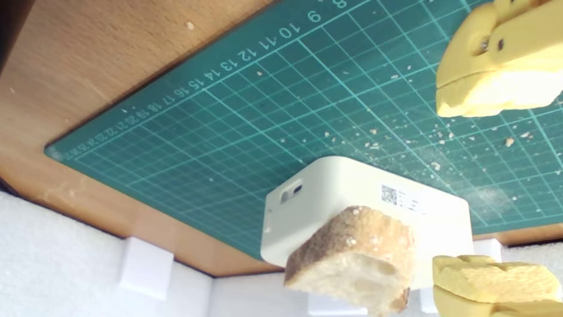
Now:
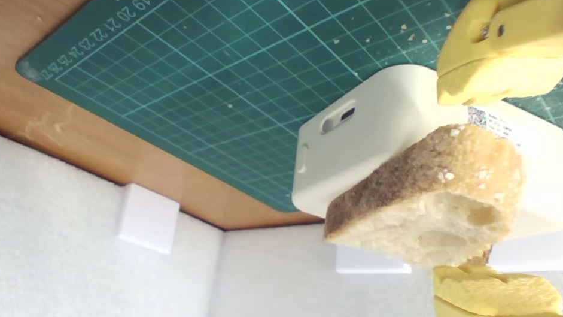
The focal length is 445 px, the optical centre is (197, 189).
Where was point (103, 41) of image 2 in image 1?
[113, 135]
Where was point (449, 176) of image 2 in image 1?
[353, 242]
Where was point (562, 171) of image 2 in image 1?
[466, 231]
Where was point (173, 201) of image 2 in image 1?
[168, 252]
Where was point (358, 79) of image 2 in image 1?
[303, 164]
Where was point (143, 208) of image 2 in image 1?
[141, 258]
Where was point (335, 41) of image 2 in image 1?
[282, 140]
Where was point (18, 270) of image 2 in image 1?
[35, 314]
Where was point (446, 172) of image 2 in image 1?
[351, 239]
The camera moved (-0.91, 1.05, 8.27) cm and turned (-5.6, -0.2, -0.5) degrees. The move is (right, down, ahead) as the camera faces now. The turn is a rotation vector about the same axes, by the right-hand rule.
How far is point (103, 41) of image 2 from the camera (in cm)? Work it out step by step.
Same point in image 1: (113, 135)
Lens distortion: small
Corrected for the turn = (113, 135) rotated by (5.6, 0.2, 0.5) degrees = (114, 90)
Shift in y = 90 - 41 = 49 px
Pixels from centre = 90 - 189 = -99 px
Depth = (focal length * move down - pixels from centre * move ahead) / shift = (445 * 1.05 - (-99) * 8.27) / 49 = (467.25 - (-818.73)) / 49 = 1285.98 / 49 = 26.2 cm
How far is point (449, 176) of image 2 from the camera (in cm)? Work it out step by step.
Same point in image 1: (353, 242)
Lens distortion: small
Corrected for the turn = (353, 242) rotated by (5.6, 0.2, 0.5) degrees = (353, 200)
Shift in x = 353 - 449 = -96 px
Pixels from centre = 353 - 197 = 156 px
Depth = (focal length * move right - pixels from centre * move ahead) / shift = (445 * (-0.91) - 156 * 8.27) / (-96) = (-404.95 - 1290.12) / (-96) = -1695.07 / (-96) = 17.7 cm
